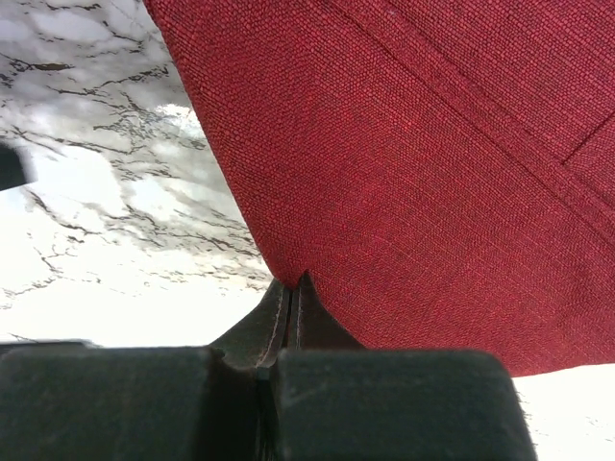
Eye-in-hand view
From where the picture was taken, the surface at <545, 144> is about 0.131 meters away.
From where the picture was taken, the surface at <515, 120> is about 0.128 meters away.
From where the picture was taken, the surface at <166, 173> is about 0.151 meters away.
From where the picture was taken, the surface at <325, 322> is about 0.094 meters away.
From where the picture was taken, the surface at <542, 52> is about 0.118 meters away.
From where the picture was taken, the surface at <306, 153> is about 0.121 meters away.
